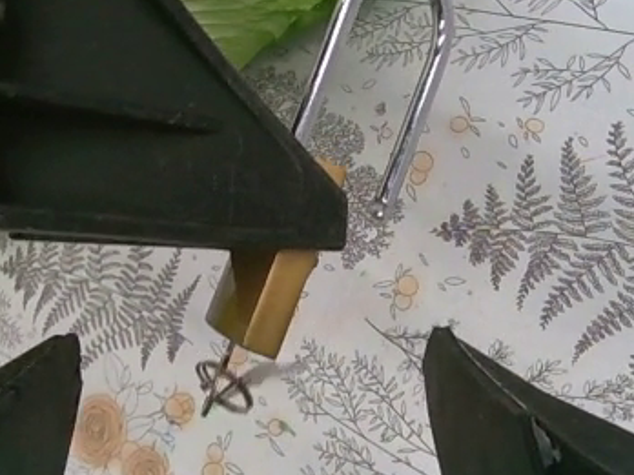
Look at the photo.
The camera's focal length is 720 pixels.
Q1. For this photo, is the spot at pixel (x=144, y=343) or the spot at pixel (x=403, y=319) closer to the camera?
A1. Measured from the camera, the closer of the spot at pixel (x=144, y=343) and the spot at pixel (x=403, y=319) is the spot at pixel (x=403, y=319).

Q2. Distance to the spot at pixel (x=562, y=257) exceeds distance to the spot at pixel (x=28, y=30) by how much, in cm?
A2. Subtracting the depth of the spot at pixel (x=28, y=30) from that of the spot at pixel (x=562, y=257) gives 17.9 cm.

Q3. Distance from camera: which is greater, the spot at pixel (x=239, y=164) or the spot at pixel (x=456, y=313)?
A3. Checking the spot at pixel (x=239, y=164) against the spot at pixel (x=456, y=313), the farther from the camera turns out to be the spot at pixel (x=456, y=313).

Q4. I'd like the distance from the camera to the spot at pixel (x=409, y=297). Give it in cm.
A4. The spot at pixel (x=409, y=297) is at a depth of 33.4 cm.

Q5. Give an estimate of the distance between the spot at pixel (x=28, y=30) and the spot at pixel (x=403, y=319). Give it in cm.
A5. A straight line from the spot at pixel (x=28, y=30) to the spot at pixel (x=403, y=319) would be 23.4 cm long.

